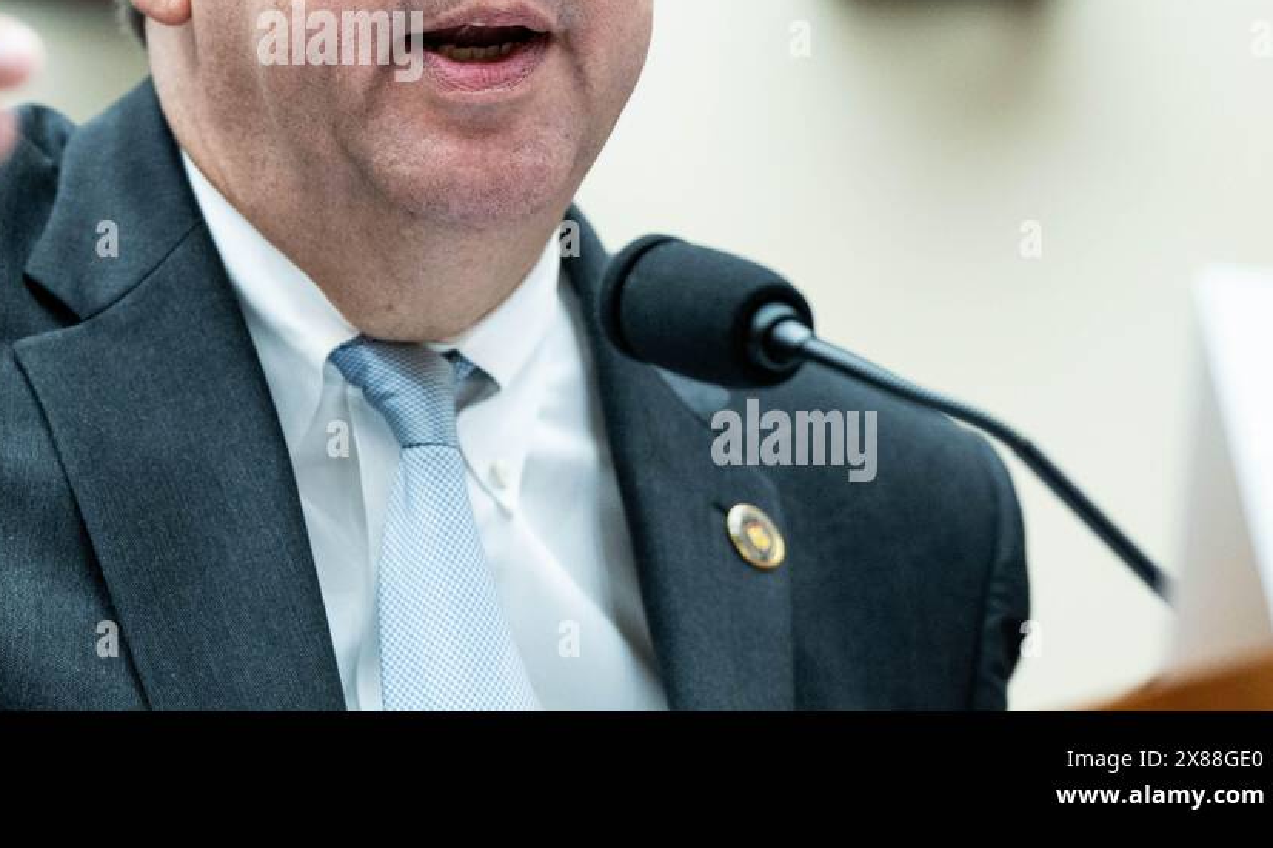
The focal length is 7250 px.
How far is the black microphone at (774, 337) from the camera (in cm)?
207.3
